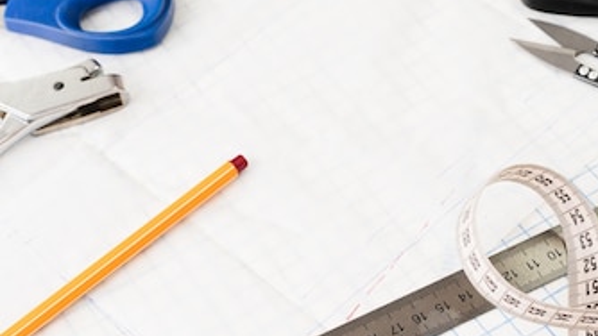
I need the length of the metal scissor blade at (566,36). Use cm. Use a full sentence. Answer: In the real world, the longest dimension of the metal scissor blade at (566,36) is about 3.2 cm.
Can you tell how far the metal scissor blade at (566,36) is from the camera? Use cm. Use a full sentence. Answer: Seen from the camera, the metal scissor blade at (566,36) lies at a depth of 95.2 cm.
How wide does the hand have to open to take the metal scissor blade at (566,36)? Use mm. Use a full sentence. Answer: For the metal scissor blade at (566,36), the width is 8 mm.
